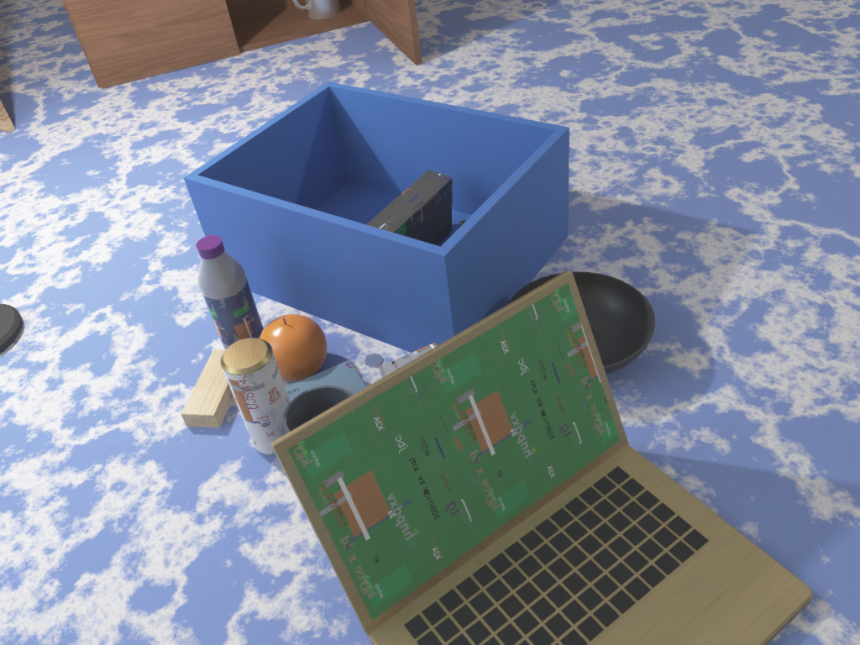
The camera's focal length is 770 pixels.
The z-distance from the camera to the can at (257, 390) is 30.5 inches.
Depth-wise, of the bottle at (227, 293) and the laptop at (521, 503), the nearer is the laptop.
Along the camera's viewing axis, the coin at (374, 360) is 36.9 inches out.
